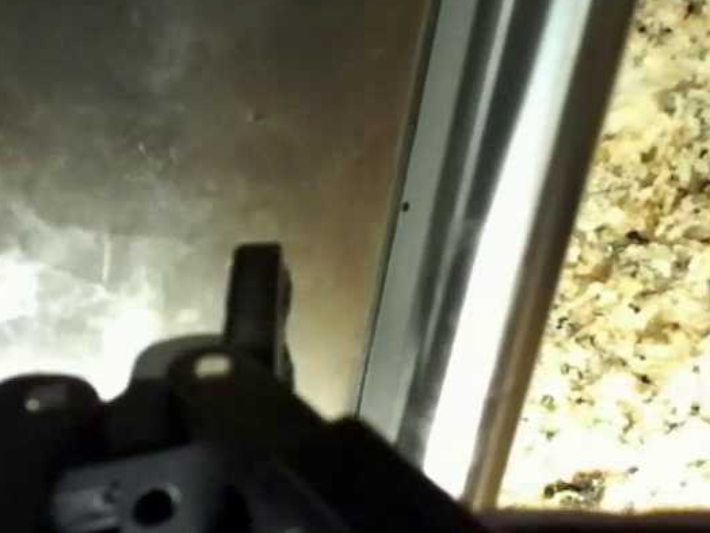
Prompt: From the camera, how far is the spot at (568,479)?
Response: The camera is 42.2 centimetres from the spot at (568,479).

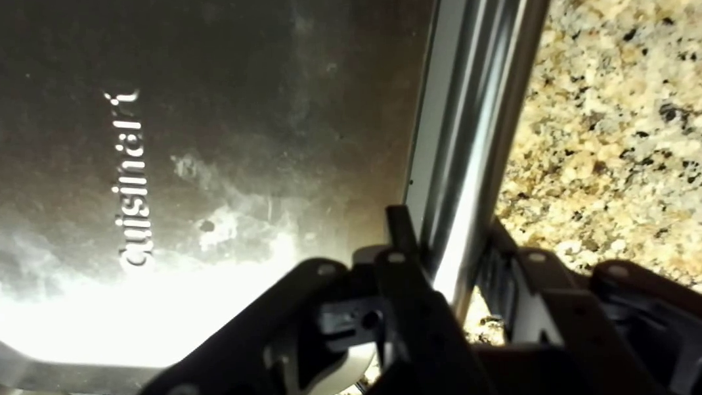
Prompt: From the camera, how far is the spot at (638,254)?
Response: The camera is 38.4 centimetres from the spot at (638,254).

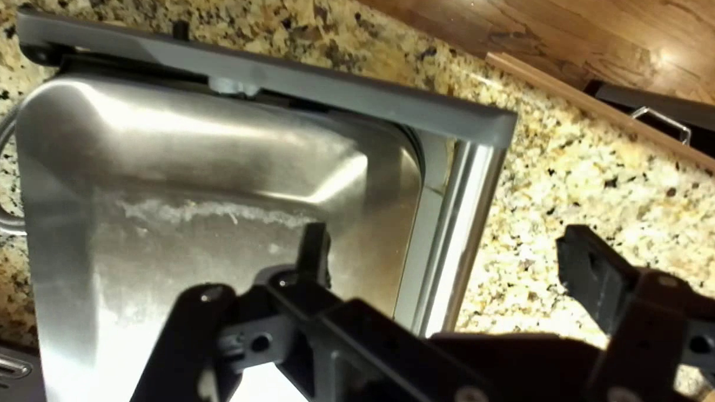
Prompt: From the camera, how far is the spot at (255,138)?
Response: The camera is 22.7 centimetres from the spot at (255,138).

